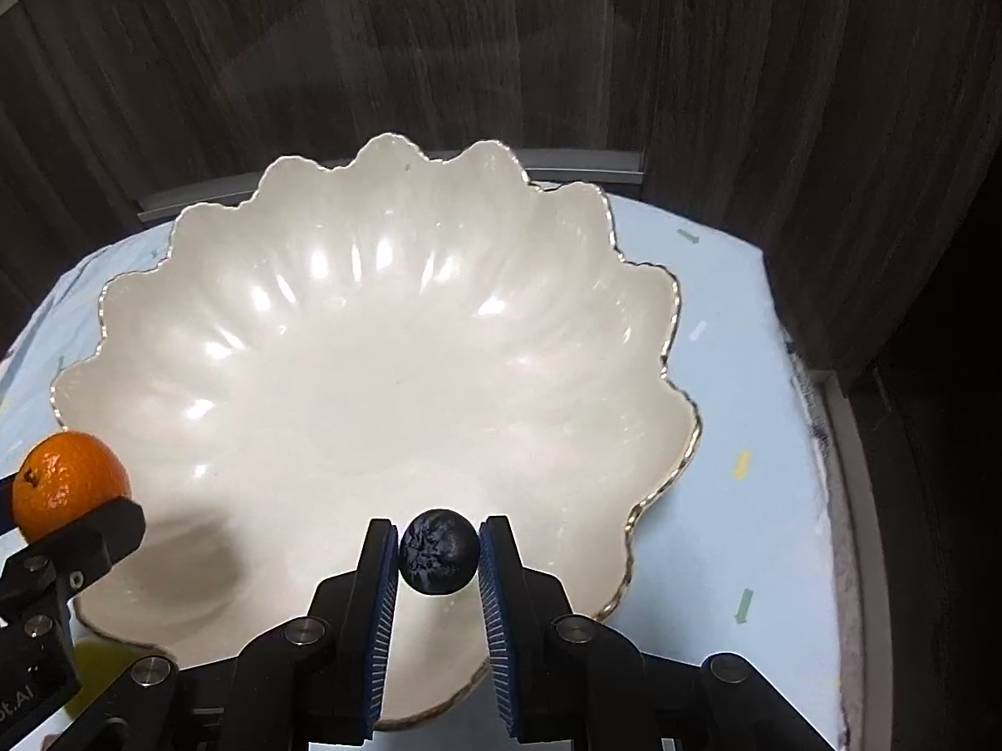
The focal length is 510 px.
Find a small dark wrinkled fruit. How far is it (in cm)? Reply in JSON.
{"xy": [439, 545], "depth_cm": 11.6}
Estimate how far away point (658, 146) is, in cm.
41.2
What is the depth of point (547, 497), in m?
0.204
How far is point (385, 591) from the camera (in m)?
0.095
